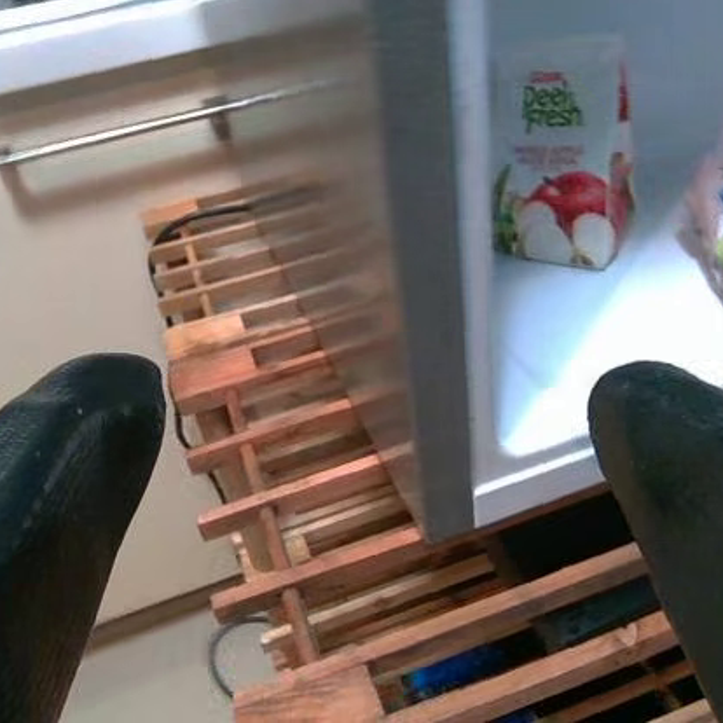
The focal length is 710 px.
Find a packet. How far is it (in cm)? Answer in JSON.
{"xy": [561, 191], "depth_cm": 36.2}
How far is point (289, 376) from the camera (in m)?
0.41
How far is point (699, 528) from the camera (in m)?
0.08
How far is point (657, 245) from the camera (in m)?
0.38
